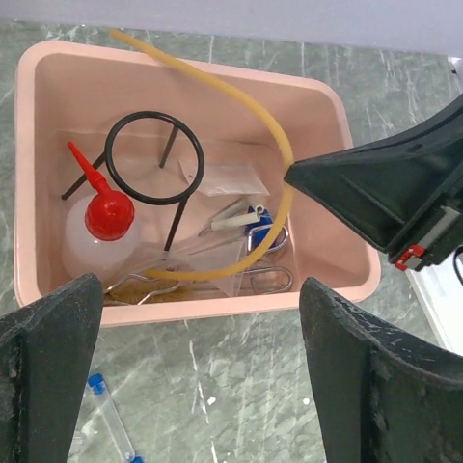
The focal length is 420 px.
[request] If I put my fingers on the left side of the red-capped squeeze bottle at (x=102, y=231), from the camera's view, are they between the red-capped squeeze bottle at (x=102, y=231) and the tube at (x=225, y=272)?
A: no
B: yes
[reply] A
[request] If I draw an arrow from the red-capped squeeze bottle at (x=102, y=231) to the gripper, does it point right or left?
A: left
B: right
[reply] B
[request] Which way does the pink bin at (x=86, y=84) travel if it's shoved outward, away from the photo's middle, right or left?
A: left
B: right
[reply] A
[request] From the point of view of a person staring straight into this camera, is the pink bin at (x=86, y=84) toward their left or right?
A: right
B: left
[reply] A
